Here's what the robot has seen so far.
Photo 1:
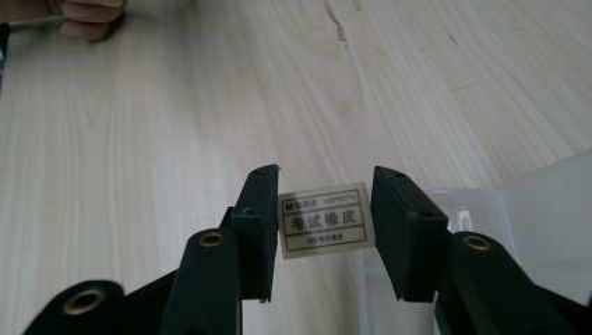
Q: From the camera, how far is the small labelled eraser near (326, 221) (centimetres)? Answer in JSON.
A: {"result_cm": 8.8}
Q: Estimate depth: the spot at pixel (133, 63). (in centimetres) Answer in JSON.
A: {"result_cm": 23.8}
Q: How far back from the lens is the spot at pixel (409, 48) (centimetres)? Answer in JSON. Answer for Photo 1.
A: {"result_cm": 23.5}
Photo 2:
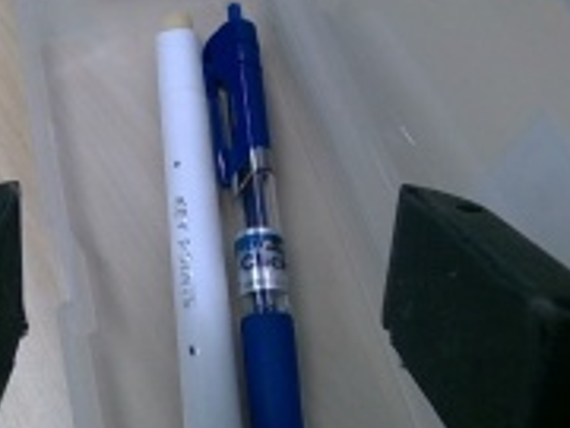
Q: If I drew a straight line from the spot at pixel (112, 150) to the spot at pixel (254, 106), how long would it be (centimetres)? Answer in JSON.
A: {"result_cm": 4.2}
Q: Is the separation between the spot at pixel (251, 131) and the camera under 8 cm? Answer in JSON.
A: {"result": false}
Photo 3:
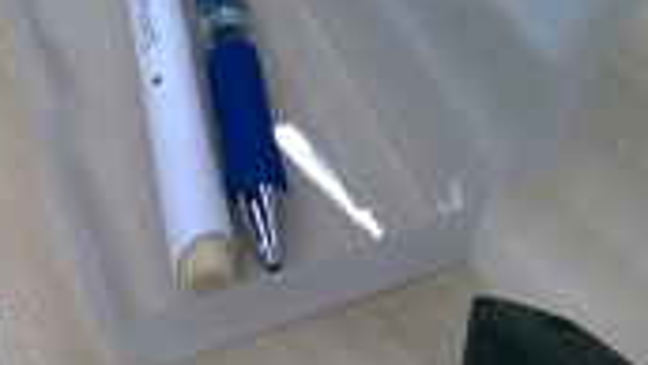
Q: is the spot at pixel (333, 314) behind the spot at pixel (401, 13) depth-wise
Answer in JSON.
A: {"result": false}
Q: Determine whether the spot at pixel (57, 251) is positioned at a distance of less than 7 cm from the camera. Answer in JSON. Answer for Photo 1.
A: {"result": false}
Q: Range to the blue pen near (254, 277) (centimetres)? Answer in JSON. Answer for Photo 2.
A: {"result_cm": 16.0}
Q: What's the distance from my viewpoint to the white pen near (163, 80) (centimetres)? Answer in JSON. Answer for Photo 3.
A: {"result_cm": 17.4}
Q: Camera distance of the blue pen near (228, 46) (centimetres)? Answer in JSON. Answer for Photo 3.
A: {"result_cm": 18.1}
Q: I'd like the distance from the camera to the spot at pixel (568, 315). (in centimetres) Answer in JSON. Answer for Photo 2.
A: {"result_cm": 7.4}
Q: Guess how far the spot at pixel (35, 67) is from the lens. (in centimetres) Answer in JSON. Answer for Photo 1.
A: {"result_cm": 24.0}
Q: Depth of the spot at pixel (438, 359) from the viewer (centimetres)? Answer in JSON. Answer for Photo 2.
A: {"result_cm": 9.3}
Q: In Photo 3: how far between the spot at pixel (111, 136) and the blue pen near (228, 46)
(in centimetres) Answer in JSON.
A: {"result_cm": 3.2}
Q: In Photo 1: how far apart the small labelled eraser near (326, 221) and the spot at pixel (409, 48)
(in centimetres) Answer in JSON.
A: {"result_cm": 20.0}
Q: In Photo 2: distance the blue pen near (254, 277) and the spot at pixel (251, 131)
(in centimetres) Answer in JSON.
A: {"result_cm": 4.0}
